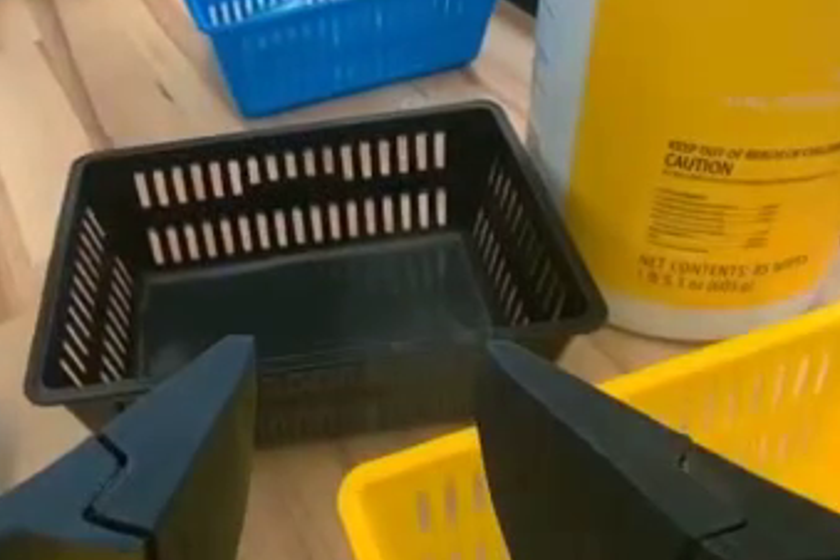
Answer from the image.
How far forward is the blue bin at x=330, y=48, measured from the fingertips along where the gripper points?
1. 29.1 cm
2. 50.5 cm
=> 1.
